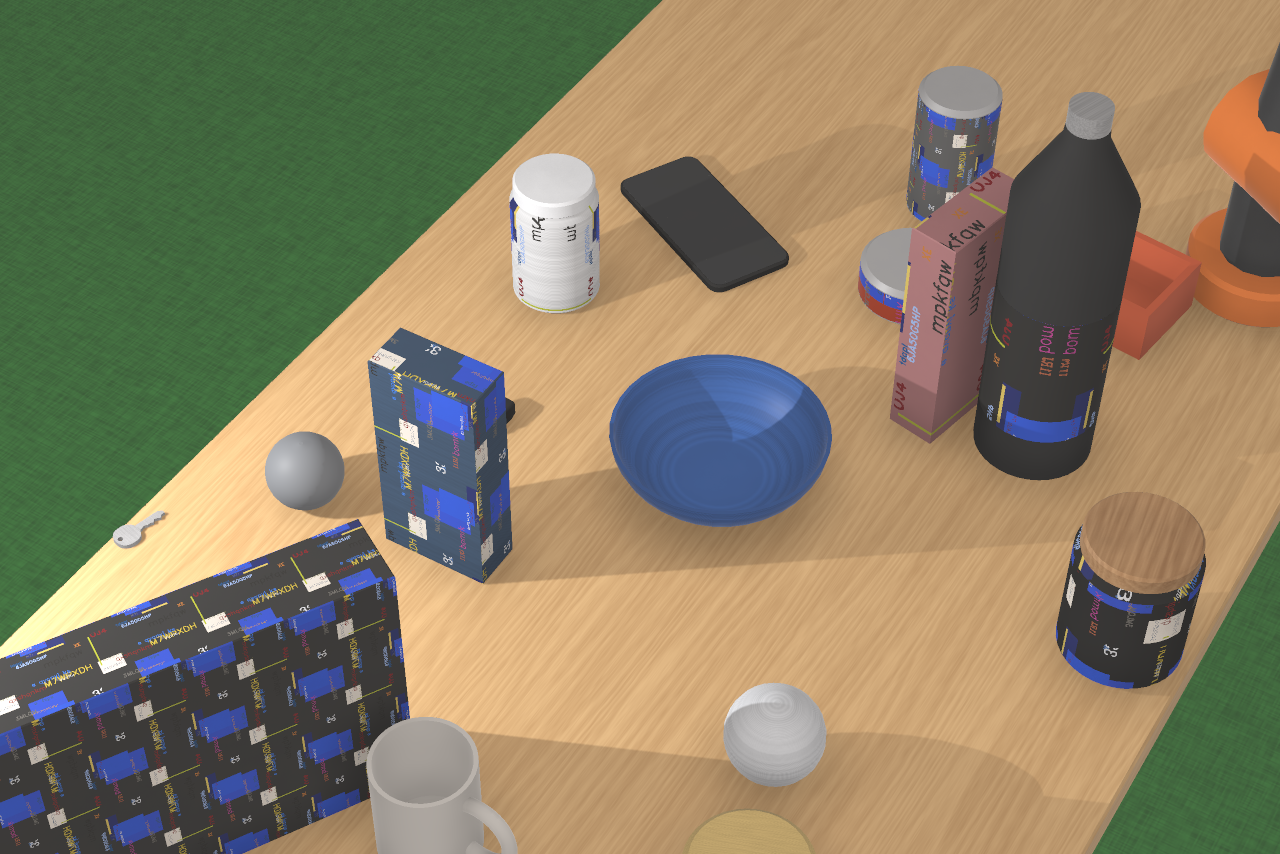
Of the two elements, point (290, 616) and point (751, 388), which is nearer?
point (290, 616)

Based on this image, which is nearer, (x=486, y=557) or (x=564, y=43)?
(x=486, y=557)

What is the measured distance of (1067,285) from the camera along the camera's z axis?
159.4cm

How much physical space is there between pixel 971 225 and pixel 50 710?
71.0cm

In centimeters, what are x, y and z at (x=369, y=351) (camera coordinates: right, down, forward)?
(-20.9, -5.8, 182.2)

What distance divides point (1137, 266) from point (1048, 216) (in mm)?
327

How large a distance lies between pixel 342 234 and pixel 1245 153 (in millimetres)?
1589

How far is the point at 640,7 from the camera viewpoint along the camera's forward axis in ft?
11.383

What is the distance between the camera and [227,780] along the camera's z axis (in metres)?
1.442

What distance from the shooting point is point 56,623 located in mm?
1631

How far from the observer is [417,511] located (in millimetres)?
1642

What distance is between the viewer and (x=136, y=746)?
137.8cm

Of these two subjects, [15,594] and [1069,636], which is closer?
[1069,636]

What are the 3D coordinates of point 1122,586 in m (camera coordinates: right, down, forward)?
(0.312, 0.103, 1.525)

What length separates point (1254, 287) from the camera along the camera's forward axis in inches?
71.95

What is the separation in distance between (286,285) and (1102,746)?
1.710 m

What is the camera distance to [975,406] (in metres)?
1.784
